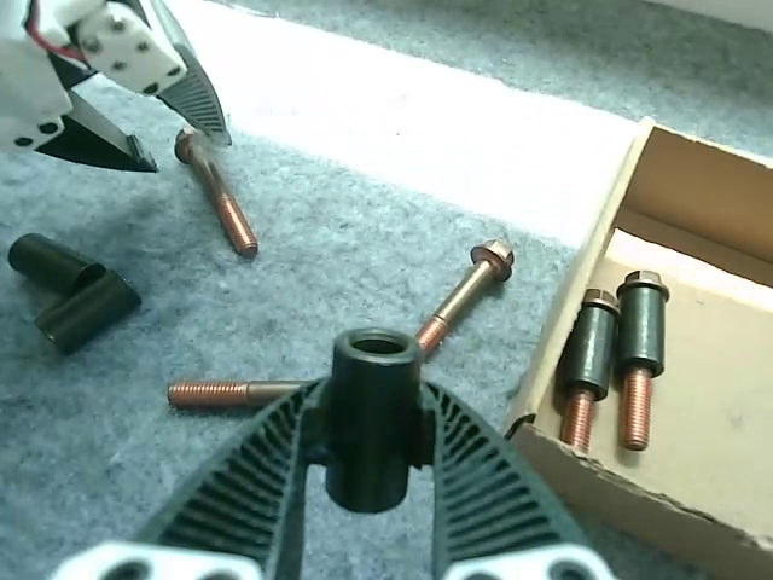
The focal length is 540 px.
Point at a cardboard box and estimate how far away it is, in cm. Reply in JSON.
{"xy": [707, 183], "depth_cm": 24.3}
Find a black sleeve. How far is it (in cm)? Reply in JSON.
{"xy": [373, 428], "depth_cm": 11.4}
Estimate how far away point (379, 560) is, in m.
0.180
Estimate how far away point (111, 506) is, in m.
0.184
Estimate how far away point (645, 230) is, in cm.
26.5
